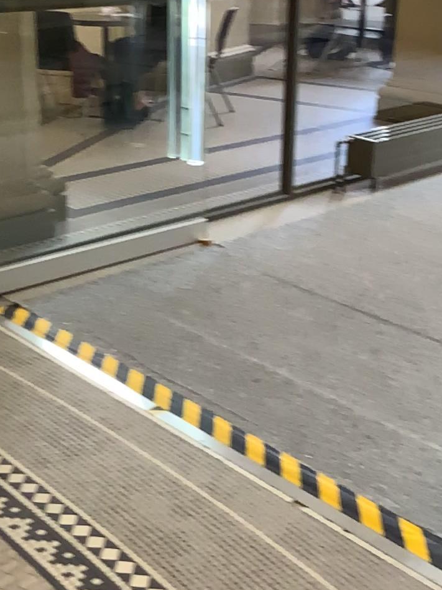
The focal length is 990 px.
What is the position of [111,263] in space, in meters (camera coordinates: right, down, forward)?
(-0.49, -0.14, 4.47)

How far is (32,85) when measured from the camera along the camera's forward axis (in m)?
4.79

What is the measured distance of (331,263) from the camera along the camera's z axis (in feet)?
14.6

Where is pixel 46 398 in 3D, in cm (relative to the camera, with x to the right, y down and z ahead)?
(-56, 33, 324)

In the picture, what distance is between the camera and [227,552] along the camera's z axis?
2518mm

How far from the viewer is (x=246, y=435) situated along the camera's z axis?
3.03m

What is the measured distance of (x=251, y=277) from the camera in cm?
429

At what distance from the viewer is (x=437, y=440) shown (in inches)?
120

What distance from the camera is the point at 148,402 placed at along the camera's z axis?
10.5ft

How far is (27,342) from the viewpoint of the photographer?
3.61m

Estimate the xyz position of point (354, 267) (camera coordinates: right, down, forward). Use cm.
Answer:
(59, -12, 440)

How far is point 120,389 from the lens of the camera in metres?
3.29
